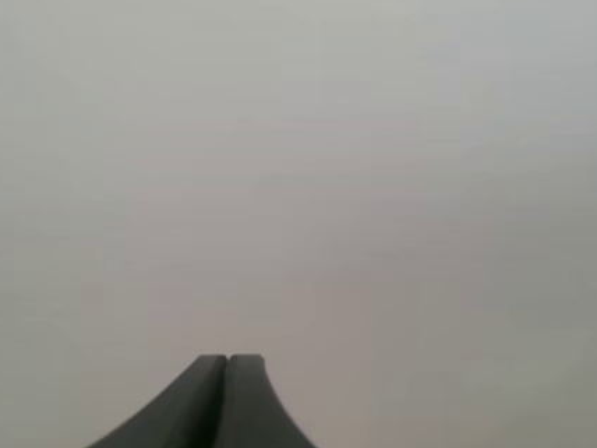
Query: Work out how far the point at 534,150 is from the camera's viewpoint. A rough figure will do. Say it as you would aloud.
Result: forty centimetres
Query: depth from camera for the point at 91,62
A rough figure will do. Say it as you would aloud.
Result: thirty-six centimetres
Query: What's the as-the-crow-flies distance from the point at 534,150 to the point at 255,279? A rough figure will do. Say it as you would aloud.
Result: twenty-three centimetres
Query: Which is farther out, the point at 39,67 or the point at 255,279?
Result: the point at 255,279
